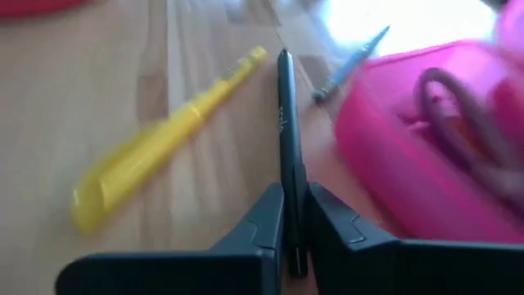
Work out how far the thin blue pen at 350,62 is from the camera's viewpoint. 8.0 in.
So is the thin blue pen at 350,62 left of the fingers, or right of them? Right.
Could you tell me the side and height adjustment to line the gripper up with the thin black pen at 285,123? Left by 0.0 in, up by 0.8 in.
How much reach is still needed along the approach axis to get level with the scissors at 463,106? 1.5 in.
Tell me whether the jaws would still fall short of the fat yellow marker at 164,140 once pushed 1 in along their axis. No.
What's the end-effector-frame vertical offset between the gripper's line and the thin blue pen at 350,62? Up by 1.8 in.
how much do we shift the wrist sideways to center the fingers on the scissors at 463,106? Right by 3.5 in.
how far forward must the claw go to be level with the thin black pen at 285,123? 1.3 in.
